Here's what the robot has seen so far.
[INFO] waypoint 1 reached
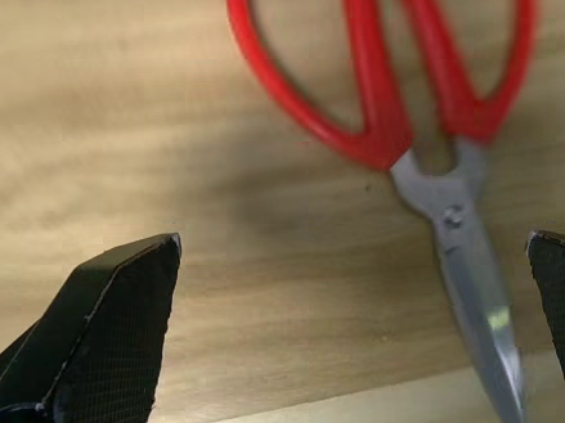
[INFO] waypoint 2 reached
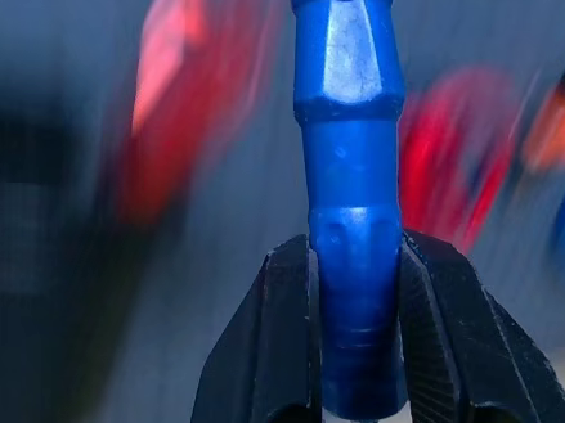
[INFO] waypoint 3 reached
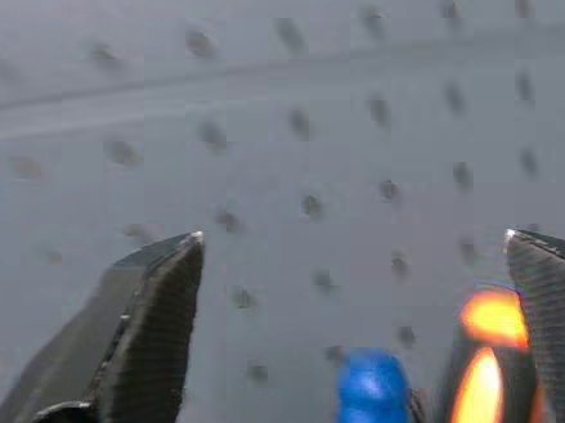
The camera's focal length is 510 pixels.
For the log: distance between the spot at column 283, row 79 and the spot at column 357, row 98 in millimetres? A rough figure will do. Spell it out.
Twenty-five millimetres.

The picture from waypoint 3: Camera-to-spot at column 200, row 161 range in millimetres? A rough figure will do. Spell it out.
One hundred sixty-three millimetres.

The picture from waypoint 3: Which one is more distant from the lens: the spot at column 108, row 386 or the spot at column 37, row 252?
The spot at column 37, row 252.

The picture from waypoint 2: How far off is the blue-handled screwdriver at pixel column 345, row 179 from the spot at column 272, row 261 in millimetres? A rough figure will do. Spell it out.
Twenty millimetres.

